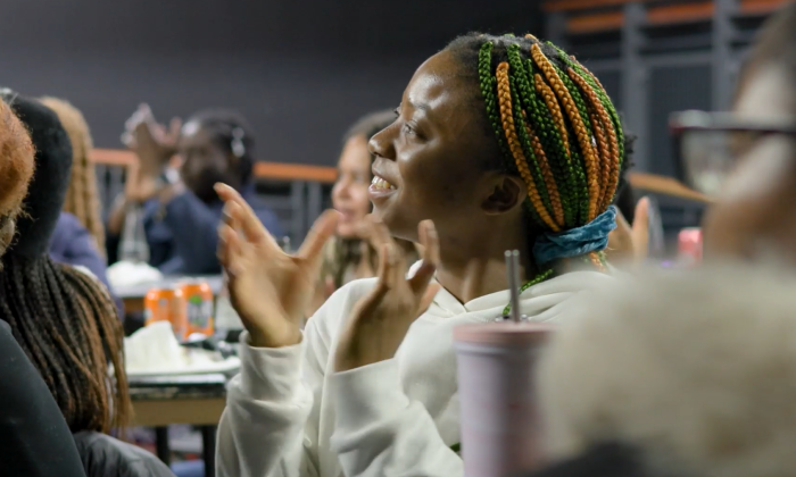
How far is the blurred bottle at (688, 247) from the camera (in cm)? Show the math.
Edge pixels: (690, 227), (690, 264)
Actual size ≈ 2.1 cm
Apparent size = 264 - 227 = 37 px
Focal length ≈ 1970 px
Distance = focal length · actual size / apparent size = 1970 · 2.1 / 37 = 111.8 cm
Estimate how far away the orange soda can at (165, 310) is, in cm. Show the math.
Edge pixels: (178, 289), (178, 340)
Actual size ≈ 7.5 cm
Apparent size = 340 - 289 = 51 px
Distance = focal length · actual size / apparent size = 1970 · 7.5 / 51 = 289.7 cm
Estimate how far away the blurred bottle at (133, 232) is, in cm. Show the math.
Edge pixels: (134, 202), (134, 261)
Actual size ≈ 17.5 cm
Apparent size = 261 - 202 = 59 px
Distance = focal length · actual size / apparent size = 1970 · 17.5 / 59 = 584.3 cm
